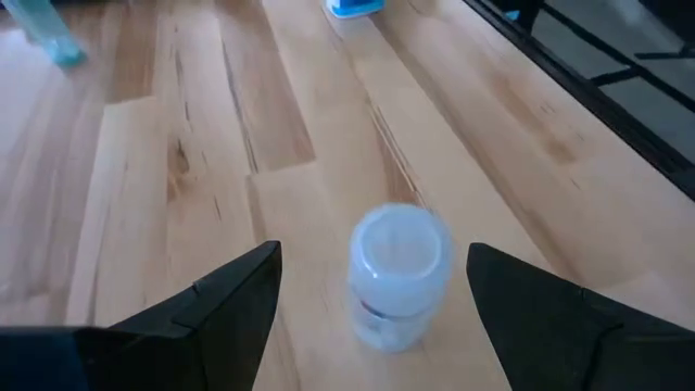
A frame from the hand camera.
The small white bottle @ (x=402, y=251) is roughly 30 mm across.
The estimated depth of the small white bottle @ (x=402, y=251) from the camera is 105 mm.
